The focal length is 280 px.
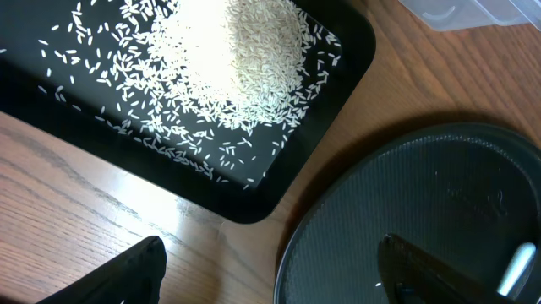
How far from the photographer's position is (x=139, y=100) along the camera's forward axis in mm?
224

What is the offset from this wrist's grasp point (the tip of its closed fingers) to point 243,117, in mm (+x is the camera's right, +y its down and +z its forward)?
(-25, -64, 147)

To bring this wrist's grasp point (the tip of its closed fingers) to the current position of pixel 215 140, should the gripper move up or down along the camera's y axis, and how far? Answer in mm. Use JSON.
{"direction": "up", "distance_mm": 44}

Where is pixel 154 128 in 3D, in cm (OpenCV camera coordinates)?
(-10.0, -2.0, 23.2)

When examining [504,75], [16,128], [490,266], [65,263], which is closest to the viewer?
[16,128]

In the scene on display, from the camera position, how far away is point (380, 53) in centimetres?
25.0

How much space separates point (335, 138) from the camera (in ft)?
0.871

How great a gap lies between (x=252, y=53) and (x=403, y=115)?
0.159m

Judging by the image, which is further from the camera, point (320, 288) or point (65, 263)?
point (320, 288)

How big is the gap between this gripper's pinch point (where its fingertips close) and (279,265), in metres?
0.210

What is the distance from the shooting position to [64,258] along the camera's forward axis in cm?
25.2

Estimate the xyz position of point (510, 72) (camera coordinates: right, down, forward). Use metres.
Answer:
(0.243, -0.082, 0.278)

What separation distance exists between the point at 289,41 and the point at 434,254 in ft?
0.954

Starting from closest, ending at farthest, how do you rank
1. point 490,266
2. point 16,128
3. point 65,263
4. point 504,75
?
1. point 16,128
2. point 65,263
3. point 504,75
4. point 490,266

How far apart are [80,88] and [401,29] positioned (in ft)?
0.912

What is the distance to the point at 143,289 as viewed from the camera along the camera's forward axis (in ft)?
0.267

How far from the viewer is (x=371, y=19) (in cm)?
24.1

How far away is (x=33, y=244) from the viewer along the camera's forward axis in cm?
24.3

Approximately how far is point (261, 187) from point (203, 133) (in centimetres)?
7.3

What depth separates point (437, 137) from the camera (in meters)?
0.277

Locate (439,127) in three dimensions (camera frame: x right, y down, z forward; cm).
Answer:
(16.6, -2.5, 27.2)

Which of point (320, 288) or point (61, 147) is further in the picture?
point (320, 288)

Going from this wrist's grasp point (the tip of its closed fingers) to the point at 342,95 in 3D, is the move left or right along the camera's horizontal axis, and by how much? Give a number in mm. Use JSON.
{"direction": "right", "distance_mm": 59}

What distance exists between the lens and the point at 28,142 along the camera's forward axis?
22.0 cm

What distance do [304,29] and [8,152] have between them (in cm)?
26.2

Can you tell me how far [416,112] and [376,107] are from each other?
1.74 inches

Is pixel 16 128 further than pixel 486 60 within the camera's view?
No
